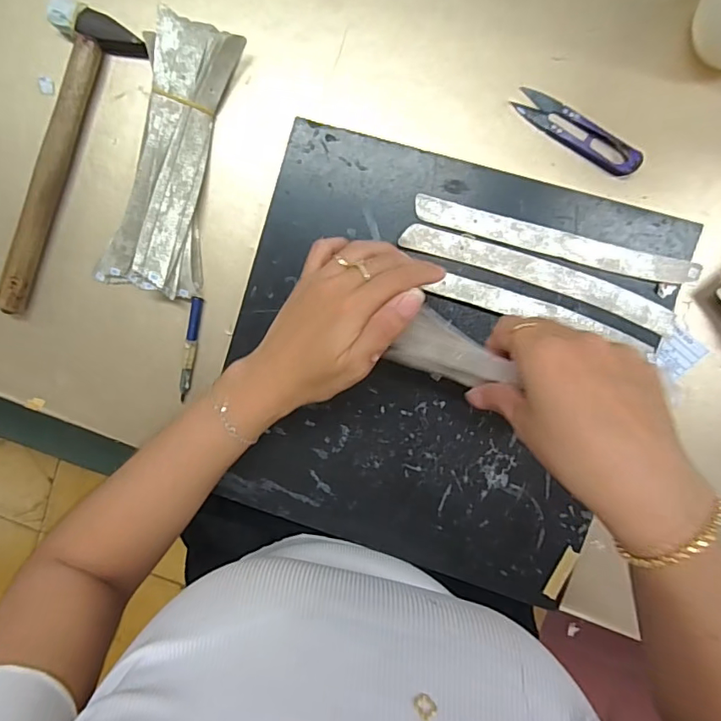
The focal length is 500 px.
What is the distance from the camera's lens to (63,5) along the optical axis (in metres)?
0.368

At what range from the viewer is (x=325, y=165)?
0.376 meters

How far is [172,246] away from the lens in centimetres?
38.4

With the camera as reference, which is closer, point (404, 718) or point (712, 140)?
point (404, 718)

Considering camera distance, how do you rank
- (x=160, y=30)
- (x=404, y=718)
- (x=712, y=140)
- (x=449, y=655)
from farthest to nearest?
(x=712, y=140) → (x=160, y=30) → (x=449, y=655) → (x=404, y=718)

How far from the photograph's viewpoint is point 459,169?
1.238 feet

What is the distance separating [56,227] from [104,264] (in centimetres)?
5.7

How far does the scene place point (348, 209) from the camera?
0.379m

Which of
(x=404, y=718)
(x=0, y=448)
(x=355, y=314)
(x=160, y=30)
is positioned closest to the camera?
(x=404, y=718)

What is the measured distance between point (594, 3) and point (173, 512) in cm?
48.4

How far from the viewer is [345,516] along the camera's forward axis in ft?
1.316

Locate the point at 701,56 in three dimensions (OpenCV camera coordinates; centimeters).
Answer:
(24.3, -22.0, 39.1)

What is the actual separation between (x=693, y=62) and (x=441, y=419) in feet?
1.047

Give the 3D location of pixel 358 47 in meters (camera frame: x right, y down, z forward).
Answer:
(-0.004, -0.244, 0.390)

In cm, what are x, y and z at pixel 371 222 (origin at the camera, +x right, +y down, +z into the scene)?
(0.6, -10.4, 37.9)

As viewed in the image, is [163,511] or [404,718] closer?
[404,718]

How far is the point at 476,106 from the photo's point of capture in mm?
392

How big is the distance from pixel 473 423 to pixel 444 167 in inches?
7.57

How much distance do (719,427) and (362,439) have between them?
0.272 meters

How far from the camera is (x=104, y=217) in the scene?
40.6cm

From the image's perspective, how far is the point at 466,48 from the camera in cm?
39.1

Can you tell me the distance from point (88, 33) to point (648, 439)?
473mm

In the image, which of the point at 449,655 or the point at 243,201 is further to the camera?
the point at 243,201
